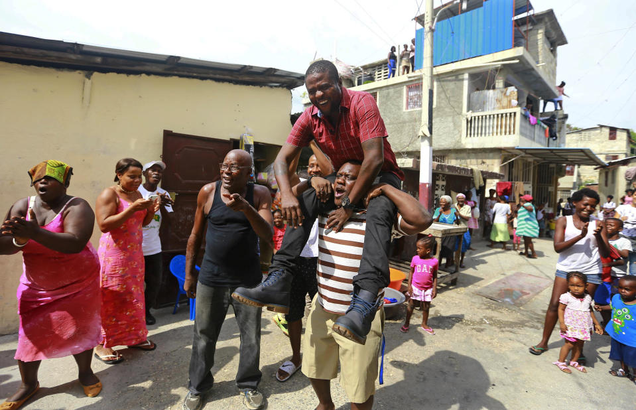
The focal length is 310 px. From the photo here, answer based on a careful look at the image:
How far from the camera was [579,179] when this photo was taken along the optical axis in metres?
29.8

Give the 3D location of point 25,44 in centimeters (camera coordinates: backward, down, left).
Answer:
(-359, -185, 338)

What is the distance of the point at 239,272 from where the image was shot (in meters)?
2.67

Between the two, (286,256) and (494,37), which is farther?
(494,37)

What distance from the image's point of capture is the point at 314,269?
3.26 metres

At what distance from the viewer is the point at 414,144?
607 inches

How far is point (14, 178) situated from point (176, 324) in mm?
2646

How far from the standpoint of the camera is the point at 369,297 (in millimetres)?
1646

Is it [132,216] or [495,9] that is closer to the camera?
[132,216]

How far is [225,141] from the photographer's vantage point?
5.21 m

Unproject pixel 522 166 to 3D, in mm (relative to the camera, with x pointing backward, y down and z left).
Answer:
(-14820, -1819, -9744)

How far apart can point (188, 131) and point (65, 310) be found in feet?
10.1

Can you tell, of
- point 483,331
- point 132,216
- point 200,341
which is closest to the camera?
point 200,341

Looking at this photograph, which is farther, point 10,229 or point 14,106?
point 14,106

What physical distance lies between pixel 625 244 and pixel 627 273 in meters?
0.42

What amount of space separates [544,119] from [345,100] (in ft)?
60.2

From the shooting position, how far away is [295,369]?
3.21 m

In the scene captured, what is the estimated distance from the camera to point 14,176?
3.74 m

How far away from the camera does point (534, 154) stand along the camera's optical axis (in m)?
13.0

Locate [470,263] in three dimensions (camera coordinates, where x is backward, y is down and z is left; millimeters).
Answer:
(-8516, 1609, -4181)

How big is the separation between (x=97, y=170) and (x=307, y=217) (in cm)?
370

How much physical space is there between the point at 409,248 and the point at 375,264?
549cm

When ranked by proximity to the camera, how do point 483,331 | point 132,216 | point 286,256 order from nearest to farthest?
point 286,256 → point 132,216 → point 483,331
